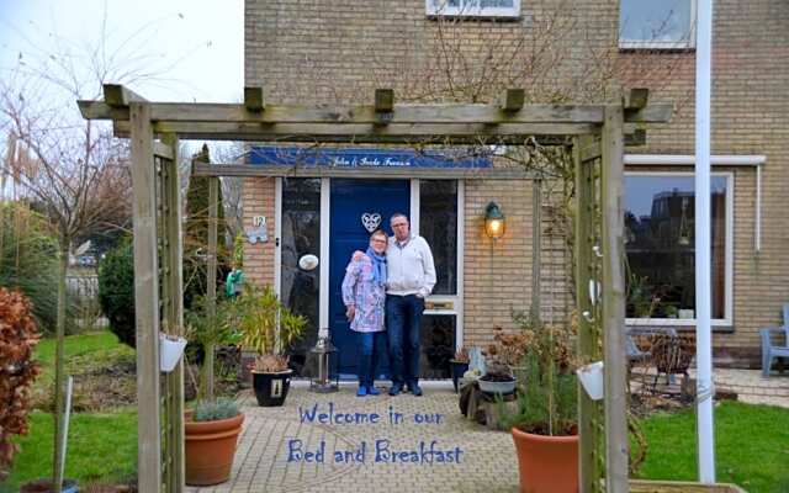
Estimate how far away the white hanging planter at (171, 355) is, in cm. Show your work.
Edge pixels: (165, 333), (165, 373)
Real span ≈ 20.3 cm
Span in pixels = 373 − 333 = 40 px
Focal length ≈ 740 px
Distance = focal length × real span ÷ span in pixels = 740 × 20.3 ÷ 40 = 375.6 cm
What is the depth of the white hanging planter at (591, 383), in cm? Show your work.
Edge pixels: (593, 362), (593, 401)
Real span ≈ 19.3 cm
Span in pixels = 401 − 362 = 39 px
Distance = focal length × real span ÷ span in pixels = 740 × 19.3 ÷ 39 = 366.2 cm
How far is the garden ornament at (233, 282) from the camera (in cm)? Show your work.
Edge pixels: (237, 268), (230, 297)
Real span ≈ 34.5 cm
Span in pixels = √((237 − 230)² + (297 − 268)²) = 30 px
Distance = focal length × real span ÷ span in pixels = 740 × 34.5 ÷ 30 = 851.0 cm
